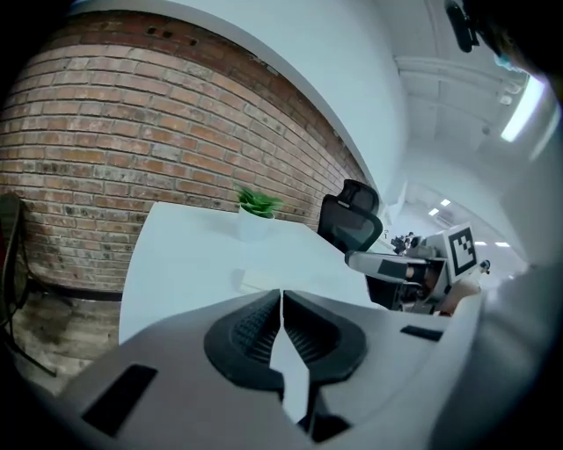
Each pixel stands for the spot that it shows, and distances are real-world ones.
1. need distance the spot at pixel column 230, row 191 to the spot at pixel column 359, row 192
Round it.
~29 inches
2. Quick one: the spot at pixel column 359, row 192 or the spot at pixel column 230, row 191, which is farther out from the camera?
The spot at pixel column 359, row 192
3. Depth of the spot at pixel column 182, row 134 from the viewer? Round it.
~15 inches
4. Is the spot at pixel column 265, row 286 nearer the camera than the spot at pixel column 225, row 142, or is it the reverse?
The spot at pixel column 265, row 286
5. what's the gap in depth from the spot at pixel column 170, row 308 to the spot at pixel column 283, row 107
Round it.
~16 inches
